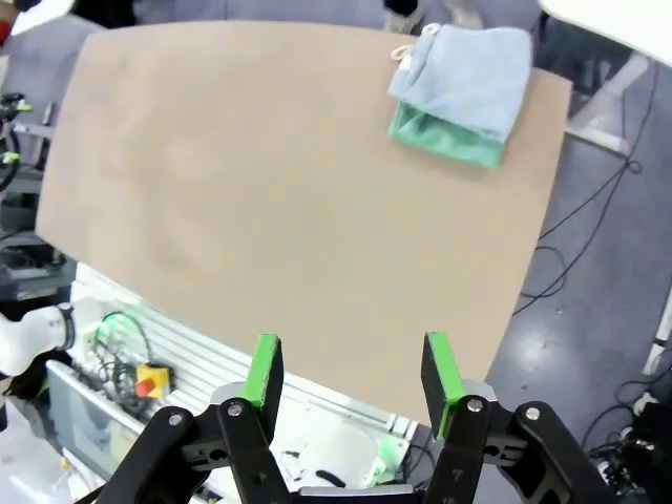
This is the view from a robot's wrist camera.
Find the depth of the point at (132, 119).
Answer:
28.5 in
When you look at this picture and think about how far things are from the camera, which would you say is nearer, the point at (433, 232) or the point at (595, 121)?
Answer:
The point at (433, 232)
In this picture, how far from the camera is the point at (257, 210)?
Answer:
25.3 in
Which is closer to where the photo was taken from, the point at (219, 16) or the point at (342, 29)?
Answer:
The point at (342, 29)
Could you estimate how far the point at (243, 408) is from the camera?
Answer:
4.0 in
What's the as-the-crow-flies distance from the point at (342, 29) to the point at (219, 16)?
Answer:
59.0 in
